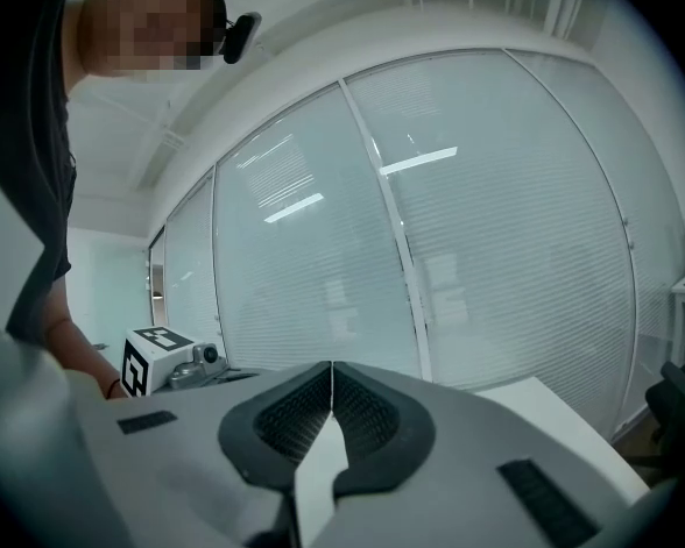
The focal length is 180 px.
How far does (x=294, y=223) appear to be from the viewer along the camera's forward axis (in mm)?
742

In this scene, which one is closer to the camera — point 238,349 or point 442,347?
point 442,347

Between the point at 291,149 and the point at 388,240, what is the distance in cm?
69.7

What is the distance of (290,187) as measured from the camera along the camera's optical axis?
0.760 m

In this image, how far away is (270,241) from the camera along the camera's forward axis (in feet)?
2.571

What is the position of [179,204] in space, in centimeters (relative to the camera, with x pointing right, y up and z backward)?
(-152.9, 65.5, -122.5)

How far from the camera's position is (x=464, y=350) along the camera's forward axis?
50.8 centimetres

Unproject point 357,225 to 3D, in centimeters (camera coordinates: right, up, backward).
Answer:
(5.5, 18.4, -64.6)

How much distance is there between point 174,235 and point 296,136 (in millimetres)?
1459

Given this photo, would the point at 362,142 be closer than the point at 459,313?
No

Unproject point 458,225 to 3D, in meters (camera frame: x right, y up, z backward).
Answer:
(0.394, 0.164, -0.529)

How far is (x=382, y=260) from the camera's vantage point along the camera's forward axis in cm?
61.1

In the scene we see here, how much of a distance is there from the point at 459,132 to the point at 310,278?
857 mm

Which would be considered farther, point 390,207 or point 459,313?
point 390,207

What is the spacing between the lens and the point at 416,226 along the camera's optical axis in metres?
0.579

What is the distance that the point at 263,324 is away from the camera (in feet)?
2.559

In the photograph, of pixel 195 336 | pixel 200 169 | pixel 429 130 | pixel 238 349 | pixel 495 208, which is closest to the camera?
pixel 495 208

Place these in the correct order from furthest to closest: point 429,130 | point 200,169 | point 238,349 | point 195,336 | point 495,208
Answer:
1. point 200,169
2. point 195,336
3. point 238,349
4. point 429,130
5. point 495,208

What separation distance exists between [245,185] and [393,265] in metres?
0.932

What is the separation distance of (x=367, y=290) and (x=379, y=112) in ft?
2.640

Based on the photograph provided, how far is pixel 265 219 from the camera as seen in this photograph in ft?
2.641

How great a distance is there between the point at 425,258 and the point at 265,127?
121.0 centimetres

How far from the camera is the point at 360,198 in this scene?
64.5cm
